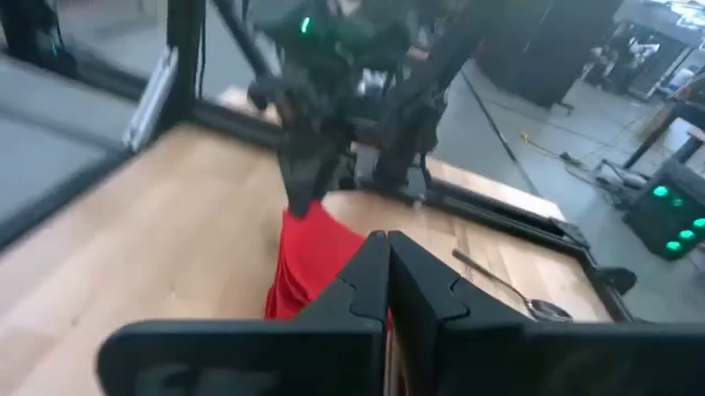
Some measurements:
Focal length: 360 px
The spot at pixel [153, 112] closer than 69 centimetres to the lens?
Yes.
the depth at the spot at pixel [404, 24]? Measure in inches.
16.3 inches.
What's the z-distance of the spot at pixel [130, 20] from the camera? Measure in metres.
3.210 metres.
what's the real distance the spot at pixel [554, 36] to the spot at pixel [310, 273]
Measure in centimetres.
551.1 centimetres.
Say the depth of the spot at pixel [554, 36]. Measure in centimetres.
462.9 centimetres.
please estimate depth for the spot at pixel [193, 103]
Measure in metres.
0.573 metres.
